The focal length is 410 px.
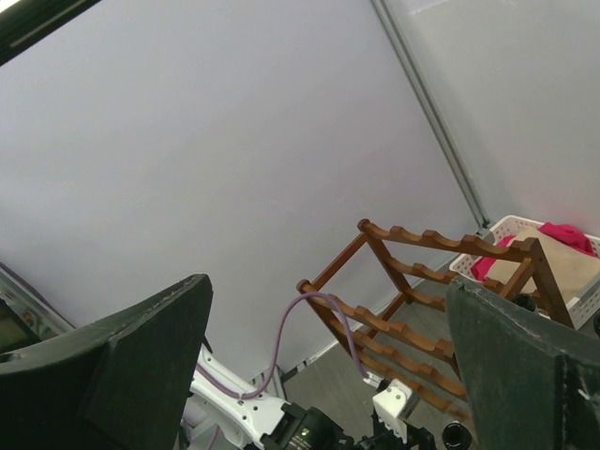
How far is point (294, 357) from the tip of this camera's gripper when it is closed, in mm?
1083

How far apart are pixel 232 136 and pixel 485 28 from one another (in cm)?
56.2

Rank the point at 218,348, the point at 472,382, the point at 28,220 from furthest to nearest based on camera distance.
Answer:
1. the point at 218,348
2. the point at 28,220
3. the point at 472,382

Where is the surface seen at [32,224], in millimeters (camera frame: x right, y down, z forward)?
(-576, -1, 921)

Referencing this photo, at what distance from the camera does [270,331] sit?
3.684ft

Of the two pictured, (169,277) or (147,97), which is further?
(169,277)

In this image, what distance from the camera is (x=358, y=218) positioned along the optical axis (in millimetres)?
1073

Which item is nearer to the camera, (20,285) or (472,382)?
(472,382)

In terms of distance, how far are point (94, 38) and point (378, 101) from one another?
24.50 inches

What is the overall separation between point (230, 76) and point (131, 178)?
314mm

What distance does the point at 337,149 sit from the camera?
3.301 ft

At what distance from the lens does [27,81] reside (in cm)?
83.9

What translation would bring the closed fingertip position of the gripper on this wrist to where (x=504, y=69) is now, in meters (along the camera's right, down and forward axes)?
(0.359, -0.299, 0.551)

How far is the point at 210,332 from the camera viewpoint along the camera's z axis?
1.088m

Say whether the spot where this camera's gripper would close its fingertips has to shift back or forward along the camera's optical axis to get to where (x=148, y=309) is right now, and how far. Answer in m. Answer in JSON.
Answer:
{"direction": "back", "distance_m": 0.044}

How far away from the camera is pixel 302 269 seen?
3.560 ft

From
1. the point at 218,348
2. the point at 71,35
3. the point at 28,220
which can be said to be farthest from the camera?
the point at 218,348

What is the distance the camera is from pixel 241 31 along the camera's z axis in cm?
88.6

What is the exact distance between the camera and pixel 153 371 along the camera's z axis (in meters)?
0.104

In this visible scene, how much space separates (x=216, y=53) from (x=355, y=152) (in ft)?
1.282

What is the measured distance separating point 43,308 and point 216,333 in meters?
0.393

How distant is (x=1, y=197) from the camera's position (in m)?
0.893

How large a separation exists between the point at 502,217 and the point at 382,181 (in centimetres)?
33.9

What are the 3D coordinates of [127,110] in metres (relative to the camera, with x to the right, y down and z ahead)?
(-0.362, -0.242, 0.888)

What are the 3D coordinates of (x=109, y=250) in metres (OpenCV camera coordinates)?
(-0.437, 0.060, 0.969)

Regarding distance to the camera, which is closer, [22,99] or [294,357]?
[22,99]

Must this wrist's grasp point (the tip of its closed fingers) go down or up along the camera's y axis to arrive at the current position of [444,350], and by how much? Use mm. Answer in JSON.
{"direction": "down", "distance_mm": 146}
